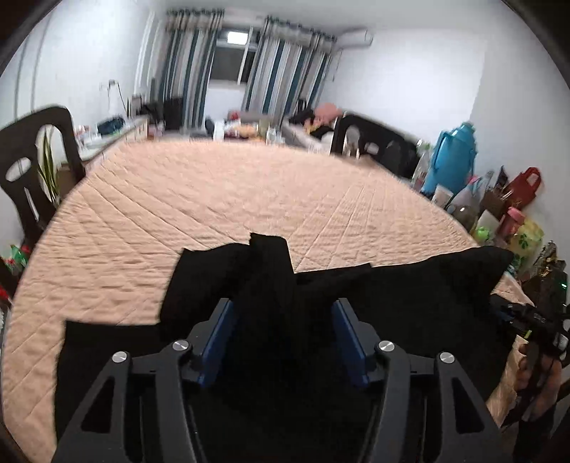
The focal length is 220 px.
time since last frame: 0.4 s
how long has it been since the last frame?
0.4 s
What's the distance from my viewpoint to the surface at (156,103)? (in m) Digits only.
2.460
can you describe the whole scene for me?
a dark gripper is over a bed with a peach-coloured quilted cover, and a black piece of fabric is spread across it. there's a window with striped curtains at the back, with clutter along the far side and the right. part of another dark gripper shows at the right edge.
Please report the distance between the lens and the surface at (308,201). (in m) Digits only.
0.387
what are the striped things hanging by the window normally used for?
covering the window and blocking light
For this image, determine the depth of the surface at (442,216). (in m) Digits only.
0.508
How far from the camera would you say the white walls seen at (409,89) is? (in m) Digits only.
1.832
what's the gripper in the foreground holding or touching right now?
a black cloth
